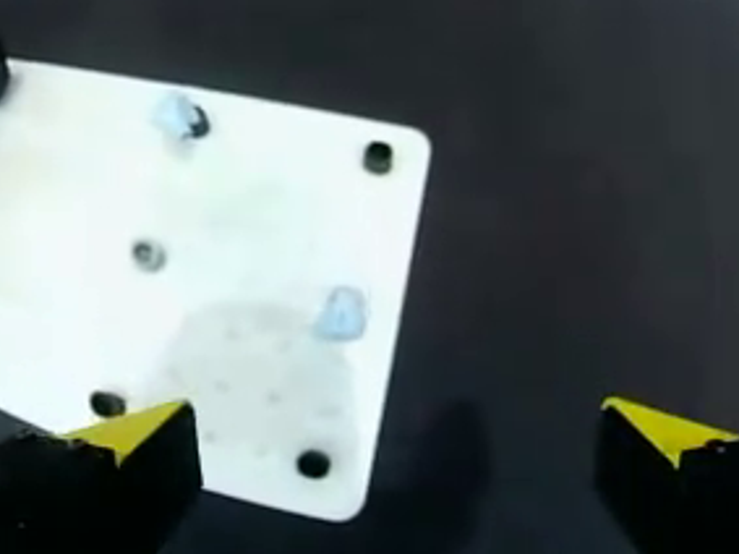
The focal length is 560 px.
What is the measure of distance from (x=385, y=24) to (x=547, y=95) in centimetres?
8.5

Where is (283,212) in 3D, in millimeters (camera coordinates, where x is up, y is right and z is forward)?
(25, -34, 214)

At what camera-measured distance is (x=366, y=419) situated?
19.6 cm

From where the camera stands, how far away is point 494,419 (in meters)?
0.20

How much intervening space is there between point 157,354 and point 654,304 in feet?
0.67

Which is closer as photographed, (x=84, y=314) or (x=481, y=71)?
(x=84, y=314)

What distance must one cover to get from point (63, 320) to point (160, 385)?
51 mm

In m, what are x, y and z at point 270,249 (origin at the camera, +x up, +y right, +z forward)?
(0.010, -0.038, 0.211)

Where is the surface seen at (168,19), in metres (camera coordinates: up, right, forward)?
(0.126, -0.104, 0.244)

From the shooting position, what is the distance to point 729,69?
0.25 meters

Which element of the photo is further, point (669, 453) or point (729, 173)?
point (729, 173)

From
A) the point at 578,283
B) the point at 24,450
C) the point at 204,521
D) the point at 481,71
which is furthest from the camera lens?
the point at 481,71

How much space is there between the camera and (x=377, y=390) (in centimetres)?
19.9

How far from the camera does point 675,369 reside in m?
0.21

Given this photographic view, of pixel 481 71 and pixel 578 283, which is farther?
pixel 481 71

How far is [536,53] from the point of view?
24.7cm

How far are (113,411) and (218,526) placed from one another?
2.26 inches

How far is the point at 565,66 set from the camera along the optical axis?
0.24 meters

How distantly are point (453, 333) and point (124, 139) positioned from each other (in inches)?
6.35

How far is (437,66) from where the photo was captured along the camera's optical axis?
24.2cm

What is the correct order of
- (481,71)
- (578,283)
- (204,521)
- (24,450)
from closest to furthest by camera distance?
(24,450) → (204,521) → (578,283) → (481,71)

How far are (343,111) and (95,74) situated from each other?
12.3 centimetres

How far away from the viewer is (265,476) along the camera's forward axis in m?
0.19
